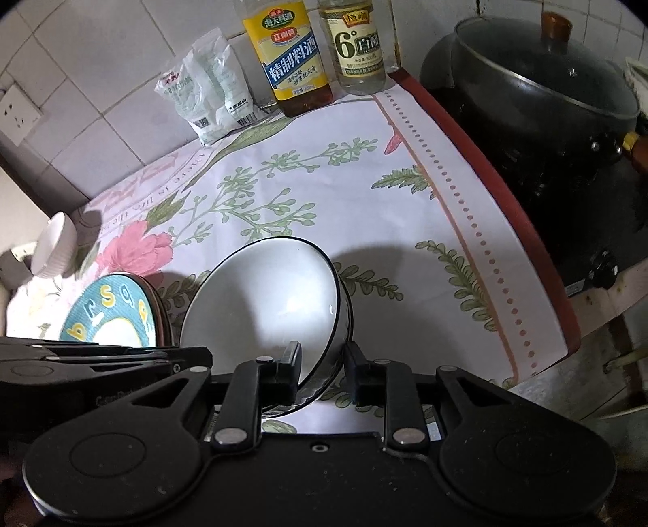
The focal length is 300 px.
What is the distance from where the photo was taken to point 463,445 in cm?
5.1

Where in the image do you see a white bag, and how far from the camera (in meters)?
[211, 93], 0.324 meters

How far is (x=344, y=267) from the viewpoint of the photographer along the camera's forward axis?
10.26 inches

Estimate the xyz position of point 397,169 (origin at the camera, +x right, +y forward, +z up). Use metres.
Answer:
(0.081, 0.290, 0.116)

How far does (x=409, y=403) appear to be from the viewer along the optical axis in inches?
2.80

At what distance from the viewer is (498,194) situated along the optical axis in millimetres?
249

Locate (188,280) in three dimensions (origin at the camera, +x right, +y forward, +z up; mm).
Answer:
(-139, 300, 2)

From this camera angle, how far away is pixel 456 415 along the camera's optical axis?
0.214ft

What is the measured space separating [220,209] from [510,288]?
307mm

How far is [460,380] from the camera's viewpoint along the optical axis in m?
0.08

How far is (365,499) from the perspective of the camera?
4.2 centimetres

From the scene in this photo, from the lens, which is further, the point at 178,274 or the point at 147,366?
the point at 178,274

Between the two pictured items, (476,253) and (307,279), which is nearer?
(307,279)

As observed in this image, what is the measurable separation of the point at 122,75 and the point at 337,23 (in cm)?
29.9

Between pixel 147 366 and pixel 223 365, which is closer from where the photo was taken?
pixel 147 366

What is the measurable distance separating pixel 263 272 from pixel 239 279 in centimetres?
1.8

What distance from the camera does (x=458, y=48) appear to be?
0.770ft
